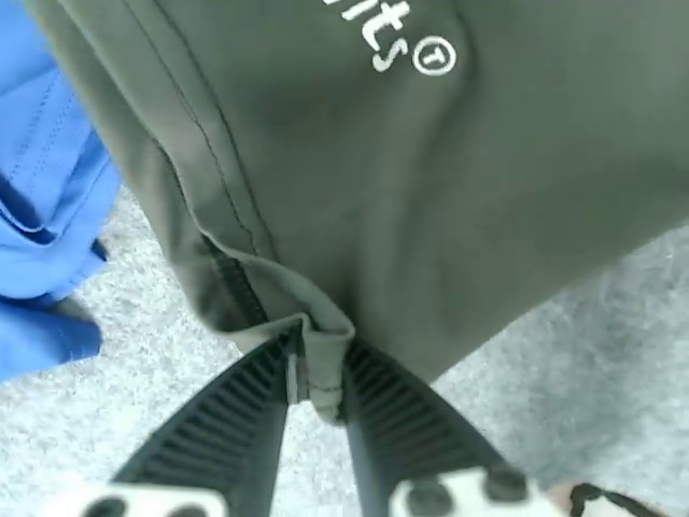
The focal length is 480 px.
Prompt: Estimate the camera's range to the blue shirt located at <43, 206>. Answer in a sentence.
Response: That's 17.1 cm.

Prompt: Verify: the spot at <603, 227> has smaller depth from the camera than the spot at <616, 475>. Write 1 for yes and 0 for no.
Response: 1

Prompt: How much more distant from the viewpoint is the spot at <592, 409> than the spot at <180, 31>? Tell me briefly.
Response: 9.1 cm more distance.

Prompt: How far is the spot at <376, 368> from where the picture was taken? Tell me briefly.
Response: Roughly 11.5 cm from the viewpoint.

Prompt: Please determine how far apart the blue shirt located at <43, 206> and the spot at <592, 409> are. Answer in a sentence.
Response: My estimate is 24.5 cm.

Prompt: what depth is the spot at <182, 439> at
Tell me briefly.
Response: About 8.9 cm from the camera.

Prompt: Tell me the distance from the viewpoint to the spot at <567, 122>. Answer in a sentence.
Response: Its depth is about 15.9 cm.

